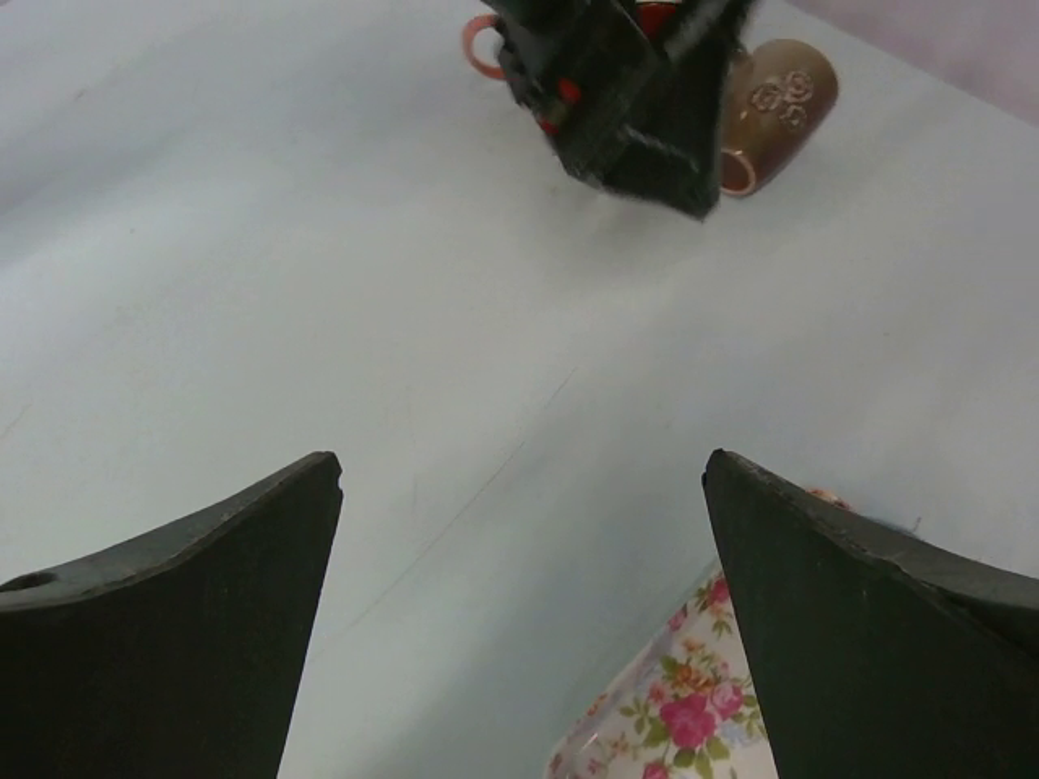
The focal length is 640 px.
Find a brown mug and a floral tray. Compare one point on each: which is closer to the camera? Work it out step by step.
Brown mug: pixel (784, 88), depth ≈ 39.5 cm
Floral tray: pixel (679, 714), depth ≈ 30.8 cm
Comparison: 30.8 < 39.5
Closer to the camera: floral tray
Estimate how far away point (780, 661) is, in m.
0.107
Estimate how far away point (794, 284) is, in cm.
40.5
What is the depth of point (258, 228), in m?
0.457
